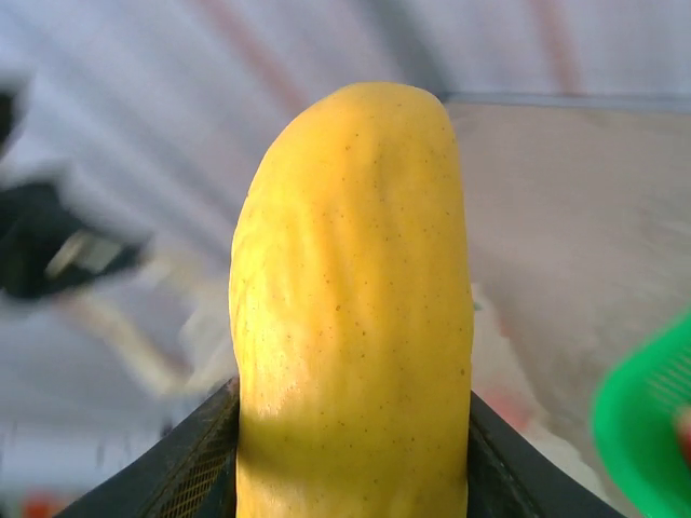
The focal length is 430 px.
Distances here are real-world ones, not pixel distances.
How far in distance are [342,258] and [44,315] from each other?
77.6 cm

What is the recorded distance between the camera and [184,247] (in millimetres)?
766

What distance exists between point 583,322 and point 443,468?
1.463ft

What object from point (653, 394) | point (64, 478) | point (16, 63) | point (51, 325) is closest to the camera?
point (653, 394)

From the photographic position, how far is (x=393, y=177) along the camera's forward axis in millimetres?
81

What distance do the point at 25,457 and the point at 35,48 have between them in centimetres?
52.0

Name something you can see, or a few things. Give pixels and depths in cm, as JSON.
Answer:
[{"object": "long smooth yellow toy fruit", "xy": [351, 313], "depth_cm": 7.6}]

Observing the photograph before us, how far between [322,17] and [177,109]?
308 millimetres

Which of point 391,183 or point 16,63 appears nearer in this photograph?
point 391,183

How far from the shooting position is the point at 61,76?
0.598 meters

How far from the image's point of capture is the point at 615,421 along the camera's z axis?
12.41 inches

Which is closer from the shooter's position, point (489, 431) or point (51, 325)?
point (489, 431)

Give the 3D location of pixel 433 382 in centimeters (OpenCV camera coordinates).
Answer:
(1.6, 2.3, 7.7)

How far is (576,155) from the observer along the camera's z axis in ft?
1.928

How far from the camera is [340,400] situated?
7.5cm

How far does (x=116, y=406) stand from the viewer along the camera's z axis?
31.21 inches

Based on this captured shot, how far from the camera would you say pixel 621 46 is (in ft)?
1.835

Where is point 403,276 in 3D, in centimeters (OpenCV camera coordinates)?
(1.1, 0.4, 7.7)
